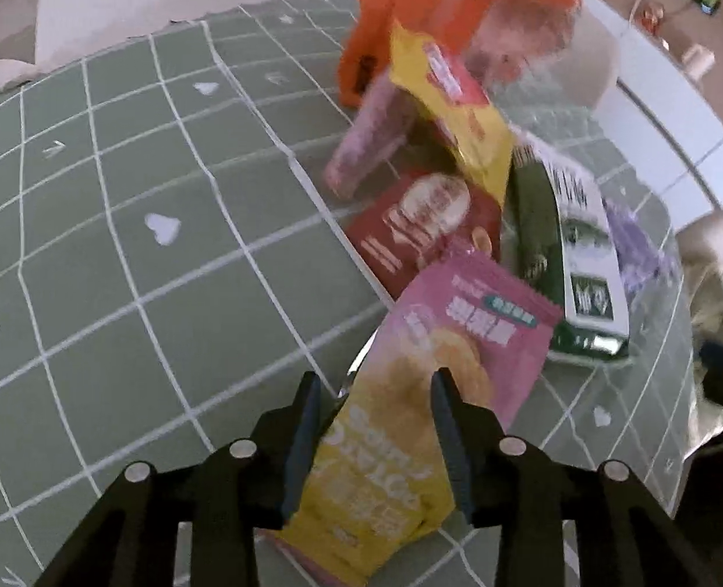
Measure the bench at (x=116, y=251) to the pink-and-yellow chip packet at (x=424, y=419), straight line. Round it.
about 5 inches

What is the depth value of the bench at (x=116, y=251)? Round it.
about 5 inches

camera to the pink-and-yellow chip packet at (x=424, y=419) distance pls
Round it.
about 4 inches

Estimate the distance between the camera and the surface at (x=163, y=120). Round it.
about 6 inches

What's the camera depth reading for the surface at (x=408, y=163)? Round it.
about 8 inches

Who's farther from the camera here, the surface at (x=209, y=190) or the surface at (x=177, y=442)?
the surface at (x=209, y=190)

